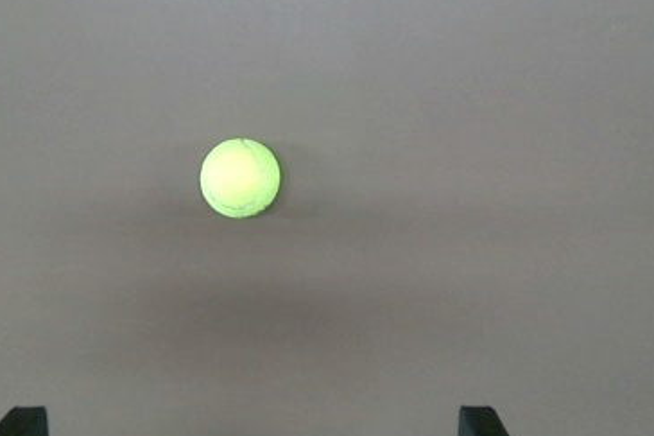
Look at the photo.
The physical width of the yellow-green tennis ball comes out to 2.5 in.
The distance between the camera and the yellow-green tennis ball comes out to 22.2 in.
